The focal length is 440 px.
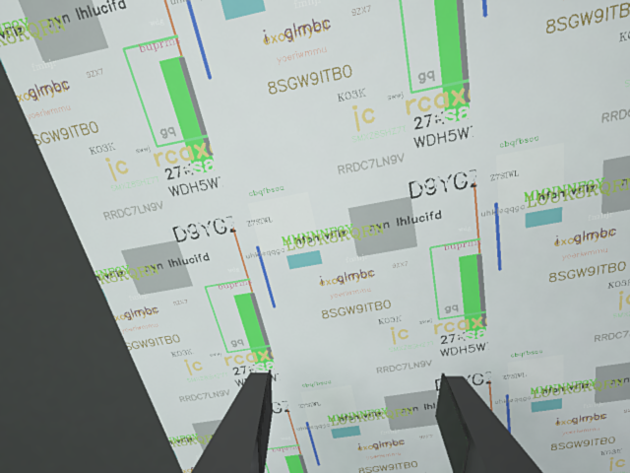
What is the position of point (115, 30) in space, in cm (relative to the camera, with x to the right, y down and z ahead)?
(-4.7, -4.9, 10.5)

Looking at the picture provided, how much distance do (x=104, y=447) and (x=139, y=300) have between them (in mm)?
65

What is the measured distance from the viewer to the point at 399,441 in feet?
0.50

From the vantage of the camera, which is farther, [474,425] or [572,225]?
[572,225]

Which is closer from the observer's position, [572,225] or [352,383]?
[572,225]

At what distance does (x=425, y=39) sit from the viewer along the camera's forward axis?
0.10 meters

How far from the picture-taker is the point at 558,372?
139mm

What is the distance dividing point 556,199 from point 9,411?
186 millimetres

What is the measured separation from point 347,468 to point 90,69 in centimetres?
14.8

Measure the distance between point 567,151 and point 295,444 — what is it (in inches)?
4.89

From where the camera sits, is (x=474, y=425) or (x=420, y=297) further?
(x=420, y=297)

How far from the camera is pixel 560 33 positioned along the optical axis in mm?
102

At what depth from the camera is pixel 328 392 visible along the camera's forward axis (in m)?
0.14

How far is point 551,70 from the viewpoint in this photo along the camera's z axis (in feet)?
0.35

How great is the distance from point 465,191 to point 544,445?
3.81 inches

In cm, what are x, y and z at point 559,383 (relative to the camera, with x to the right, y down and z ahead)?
(7.7, 4.6, 14.0)

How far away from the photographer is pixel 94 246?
12.7 cm

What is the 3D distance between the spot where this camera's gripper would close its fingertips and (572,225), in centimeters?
7.4

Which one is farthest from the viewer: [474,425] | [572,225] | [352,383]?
[352,383]

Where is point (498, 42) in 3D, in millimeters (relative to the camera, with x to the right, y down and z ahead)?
(43, -45, 103)

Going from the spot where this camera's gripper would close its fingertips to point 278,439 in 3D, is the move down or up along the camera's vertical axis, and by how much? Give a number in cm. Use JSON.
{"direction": "down", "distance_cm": 2.9}

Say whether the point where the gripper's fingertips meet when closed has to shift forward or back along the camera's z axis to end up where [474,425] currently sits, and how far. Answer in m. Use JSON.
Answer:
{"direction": "back", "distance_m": 0.020}

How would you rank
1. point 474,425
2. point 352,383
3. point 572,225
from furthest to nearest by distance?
point 352,383
point 572,225
point 474,425

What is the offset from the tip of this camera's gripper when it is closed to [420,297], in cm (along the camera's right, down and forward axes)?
(2.0, -2.3, 1.3)

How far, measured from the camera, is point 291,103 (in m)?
0.11

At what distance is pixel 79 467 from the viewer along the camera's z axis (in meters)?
0.16

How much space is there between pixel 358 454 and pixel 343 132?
0.363ft
